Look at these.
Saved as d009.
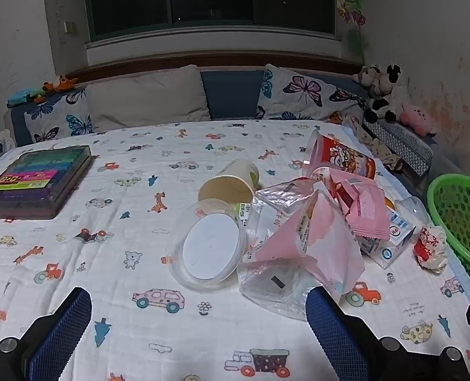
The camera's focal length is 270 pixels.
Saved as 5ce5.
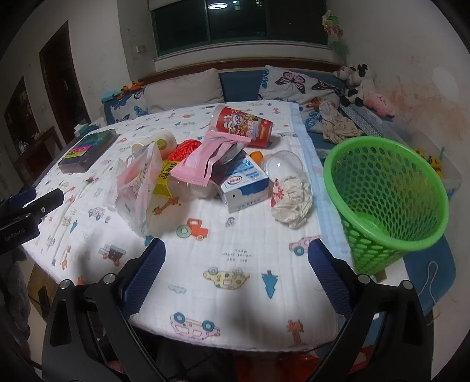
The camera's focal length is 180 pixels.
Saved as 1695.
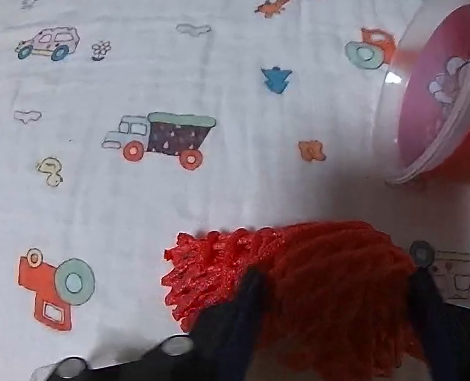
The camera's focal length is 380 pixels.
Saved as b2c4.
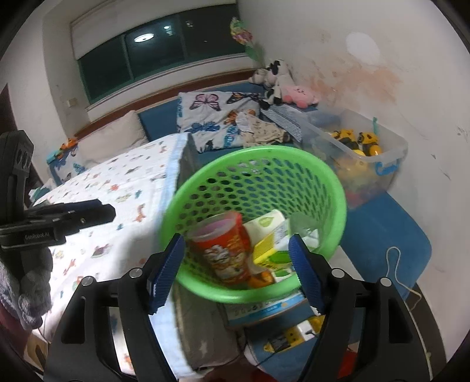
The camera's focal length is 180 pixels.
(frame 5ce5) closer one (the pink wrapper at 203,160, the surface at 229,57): the pink wrapper at 203,160
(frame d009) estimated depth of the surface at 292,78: 127.0 cm
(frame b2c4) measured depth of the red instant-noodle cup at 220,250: 26.2 cm
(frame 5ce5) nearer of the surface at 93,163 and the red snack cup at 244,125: the red snack cup at 244,125
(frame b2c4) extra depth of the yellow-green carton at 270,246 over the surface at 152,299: 19.1 cm
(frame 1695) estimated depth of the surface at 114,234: 16.4 cm
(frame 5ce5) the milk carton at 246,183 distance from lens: 23.1 cm
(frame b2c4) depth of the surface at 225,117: 115.8 cm
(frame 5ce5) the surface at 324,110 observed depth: 99.4 cm
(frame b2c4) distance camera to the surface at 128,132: 109.4 cm
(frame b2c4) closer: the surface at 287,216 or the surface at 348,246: the surface at 287,216
